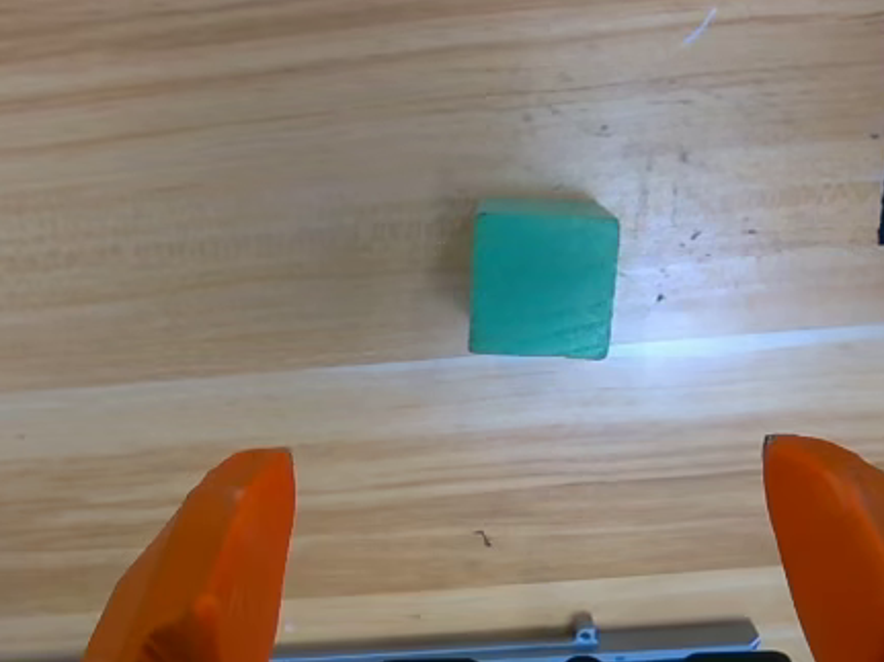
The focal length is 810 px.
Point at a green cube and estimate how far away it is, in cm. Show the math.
Location: (544, 255)
Edge pixels: (472, 275), (613, 281)
Size in pixels = sqrt((613 - 472)^2 + (281 - 275)^2) = 141 px
Physical size ≈ 3.9 cm
Depth = focal length * physical size / size in pixels = 810 * 3.9 / 141 = 22.4 cm
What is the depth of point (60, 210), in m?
0.261
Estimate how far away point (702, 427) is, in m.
0.285
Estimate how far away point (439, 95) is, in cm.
24.6
